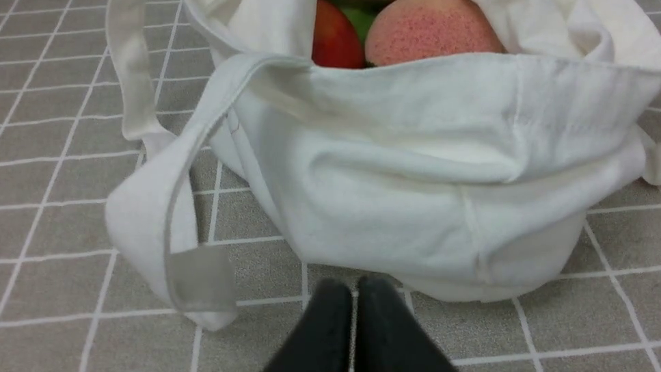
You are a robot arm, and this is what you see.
Question: How far is point (299, 205) from where the picture was taken? Round it. Spell it out.
Answer: Twenty-four centimetres

Question: What's the depth to point (268, 224)? Round it. Spell it out.
Answer: Thirty-three centimetres

Question: Let me know the depth of the bag near (433, 189). Round it. Spell it out.
Answer: Twenty-three centimetres

Question: Tell me how far into the scene point (262, 249) sits, measured from the camera. Round it. Spell it out.
Answer: Thirty-two centimetres

Question: does the camera sit more than 20 centimetres from point (147, 19)
(yes/no)
Answer: Yes

